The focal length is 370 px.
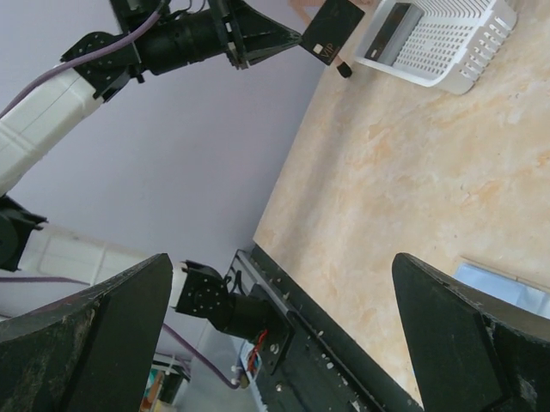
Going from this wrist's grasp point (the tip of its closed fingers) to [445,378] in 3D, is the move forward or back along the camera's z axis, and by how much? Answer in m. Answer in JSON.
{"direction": "back", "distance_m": 0.052}

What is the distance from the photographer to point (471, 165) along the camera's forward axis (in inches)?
12.67

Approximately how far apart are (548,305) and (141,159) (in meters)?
0.73

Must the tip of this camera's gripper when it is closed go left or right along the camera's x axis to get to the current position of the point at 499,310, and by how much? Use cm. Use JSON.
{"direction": "right", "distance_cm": 5.1}

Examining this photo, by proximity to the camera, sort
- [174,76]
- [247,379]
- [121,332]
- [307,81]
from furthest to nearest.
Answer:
1. [307,81]
2. [174,76]
3. [247,379]
4. [121,332]

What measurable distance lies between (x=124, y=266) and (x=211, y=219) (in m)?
0.36

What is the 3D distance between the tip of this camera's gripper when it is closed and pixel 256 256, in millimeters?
634

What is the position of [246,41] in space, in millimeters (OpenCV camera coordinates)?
(-36, -212, 480)

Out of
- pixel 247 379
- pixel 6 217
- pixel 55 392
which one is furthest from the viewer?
pixel 247 379

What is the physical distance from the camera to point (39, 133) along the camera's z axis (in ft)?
1.48

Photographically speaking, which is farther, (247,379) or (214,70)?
(214,70)

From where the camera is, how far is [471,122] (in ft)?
1.12

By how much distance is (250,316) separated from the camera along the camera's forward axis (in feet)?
1.79

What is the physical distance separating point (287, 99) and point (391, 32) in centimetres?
36.9

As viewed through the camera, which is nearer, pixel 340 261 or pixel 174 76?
pixel 340 261

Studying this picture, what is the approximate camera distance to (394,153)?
44.0 cm

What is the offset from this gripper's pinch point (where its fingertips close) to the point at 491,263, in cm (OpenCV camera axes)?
(15.8, 2.2, 11.9)

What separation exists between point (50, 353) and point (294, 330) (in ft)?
1.48

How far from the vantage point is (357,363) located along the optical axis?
0.37m

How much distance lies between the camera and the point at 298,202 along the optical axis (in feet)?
2.15

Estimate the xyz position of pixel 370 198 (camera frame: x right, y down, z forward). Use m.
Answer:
(0.118, -0.009, 0.452)

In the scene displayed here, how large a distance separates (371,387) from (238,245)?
0.56 meters

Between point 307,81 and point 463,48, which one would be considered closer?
point 463,48

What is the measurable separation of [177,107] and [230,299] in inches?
17.39

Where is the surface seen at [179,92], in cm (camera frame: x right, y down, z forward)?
(-19.8, -23.7, 78.3)

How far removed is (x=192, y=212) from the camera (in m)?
0.83

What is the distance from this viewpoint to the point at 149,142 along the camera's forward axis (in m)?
0.78
